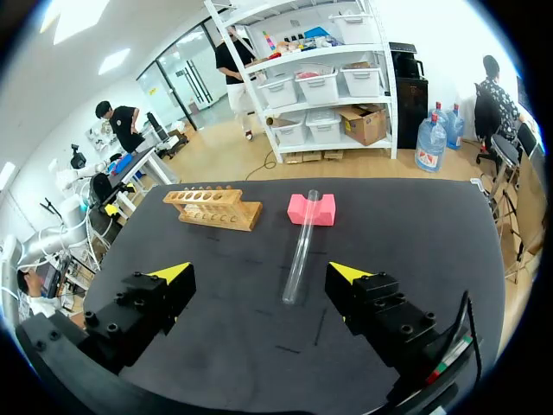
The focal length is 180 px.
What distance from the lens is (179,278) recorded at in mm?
86

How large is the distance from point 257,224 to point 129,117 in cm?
215.7

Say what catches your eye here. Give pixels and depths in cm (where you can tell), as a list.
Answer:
- pink block (297,210): 31.9 cm
- test tube (301,251): 28.1 cm
- rack (213,208)

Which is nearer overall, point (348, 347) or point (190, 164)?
point (348, 347)

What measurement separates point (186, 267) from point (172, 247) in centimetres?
38.2

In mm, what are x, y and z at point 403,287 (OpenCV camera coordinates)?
(198, 124, 187)

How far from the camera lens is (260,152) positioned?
2.161 m

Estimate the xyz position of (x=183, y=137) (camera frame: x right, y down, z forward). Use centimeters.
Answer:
(-183.6, -144.8, 361.0)

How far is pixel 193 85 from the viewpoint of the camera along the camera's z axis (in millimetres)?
3591

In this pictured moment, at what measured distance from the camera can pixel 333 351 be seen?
16.9 cm

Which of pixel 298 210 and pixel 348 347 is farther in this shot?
pixel 298 210

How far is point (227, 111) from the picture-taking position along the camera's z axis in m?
3.789

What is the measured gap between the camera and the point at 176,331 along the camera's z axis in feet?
0.827

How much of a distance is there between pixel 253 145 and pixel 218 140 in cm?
100.2

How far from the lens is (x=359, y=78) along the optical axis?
0.929 metres

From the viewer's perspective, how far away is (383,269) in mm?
220

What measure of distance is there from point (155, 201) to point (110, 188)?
0.212m
